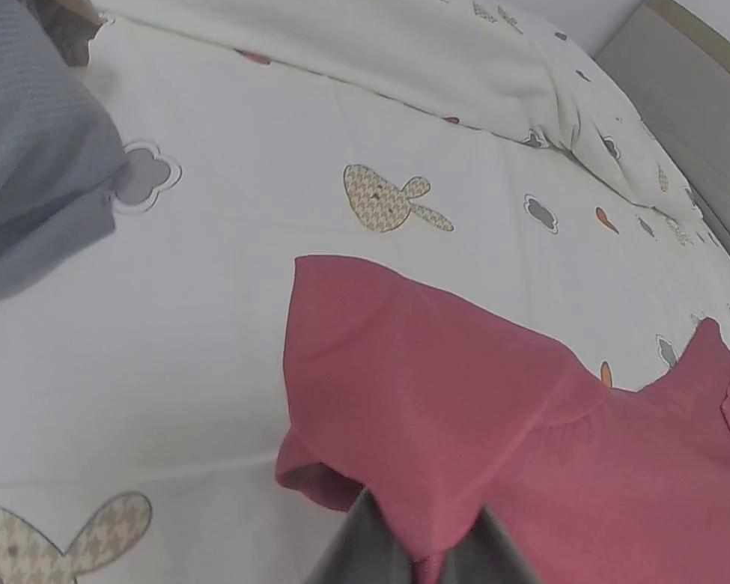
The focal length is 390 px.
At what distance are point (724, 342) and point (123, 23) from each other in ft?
2.520

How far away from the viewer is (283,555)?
4.90 inches

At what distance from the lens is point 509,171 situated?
0.373 m

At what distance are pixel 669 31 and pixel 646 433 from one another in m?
1.257

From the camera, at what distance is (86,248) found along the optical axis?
154mm

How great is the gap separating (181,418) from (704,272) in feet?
2.474

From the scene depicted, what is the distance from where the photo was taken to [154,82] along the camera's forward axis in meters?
0.227

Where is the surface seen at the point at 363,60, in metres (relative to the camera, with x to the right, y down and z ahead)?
(-0.006, -0.219, 0.332)

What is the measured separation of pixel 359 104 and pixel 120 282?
0.819 ft

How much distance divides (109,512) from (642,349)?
37.9 cm

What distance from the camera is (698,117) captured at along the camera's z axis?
774 millimetres

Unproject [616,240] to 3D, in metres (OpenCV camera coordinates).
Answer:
(0.299, -0.058, 0.402)

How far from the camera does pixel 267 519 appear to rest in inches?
5.12

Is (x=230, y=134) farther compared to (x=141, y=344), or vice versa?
(x=230, y=134)

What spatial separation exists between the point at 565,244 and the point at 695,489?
236mm

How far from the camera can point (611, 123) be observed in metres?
0.493

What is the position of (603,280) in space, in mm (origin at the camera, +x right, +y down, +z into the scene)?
(226, -8, 330)

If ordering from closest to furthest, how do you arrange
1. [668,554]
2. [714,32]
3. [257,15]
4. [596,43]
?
1. [668,554]
2. [257,15]
3. [714,32]
4. [596,43]

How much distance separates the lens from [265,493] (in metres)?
0.135

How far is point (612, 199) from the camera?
0.476 metres

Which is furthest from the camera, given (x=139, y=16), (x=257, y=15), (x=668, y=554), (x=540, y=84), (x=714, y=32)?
(x=714, y=32)

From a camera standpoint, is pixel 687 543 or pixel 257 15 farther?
pixel 257 15

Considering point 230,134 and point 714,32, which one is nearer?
point 230,134
